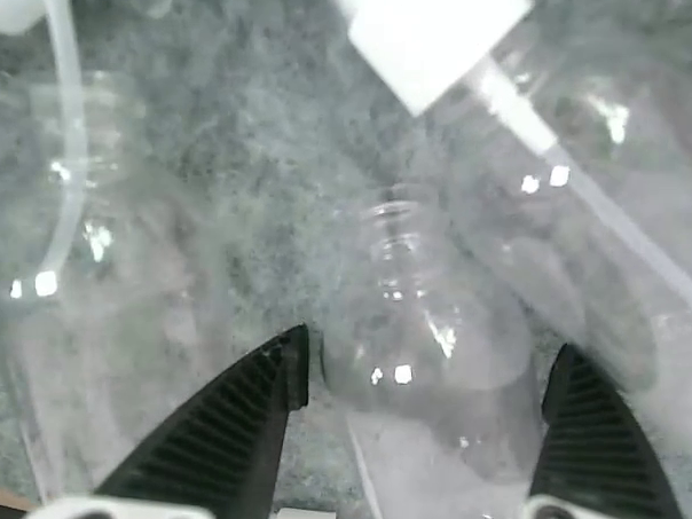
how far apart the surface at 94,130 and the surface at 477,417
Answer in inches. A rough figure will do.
about 4 inches
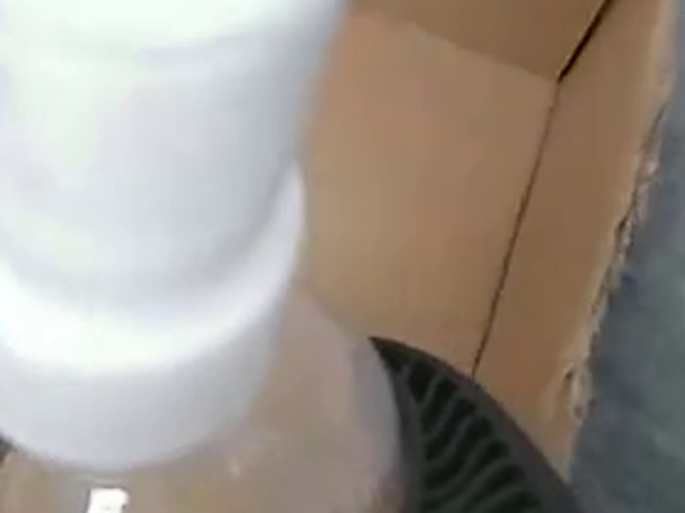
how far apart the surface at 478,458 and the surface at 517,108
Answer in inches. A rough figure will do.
about 7 inches
